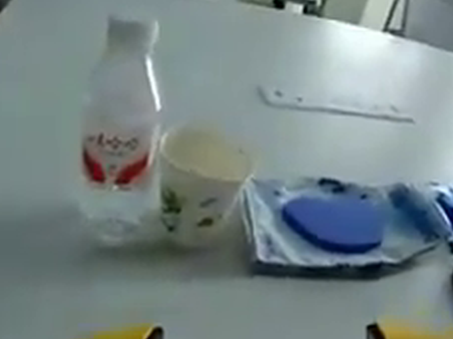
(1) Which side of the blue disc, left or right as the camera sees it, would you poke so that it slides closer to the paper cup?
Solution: Right.
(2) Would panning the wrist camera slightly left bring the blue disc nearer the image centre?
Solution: No.
